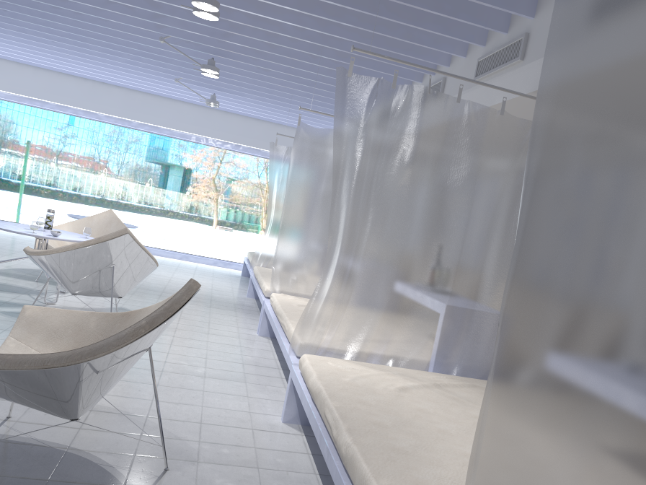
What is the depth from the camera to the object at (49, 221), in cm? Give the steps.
Edge pixels: (50, 209), (47, 230)
True size across the view ≈ 17.7 cm
Apparent size = √((50 - 47)² + (230 - 209)²) = 21 px
Focal length ≈ 640 px
Depth = focal length × true size / apparent size = 640 × 17.7 / 21 = 539.4 cm
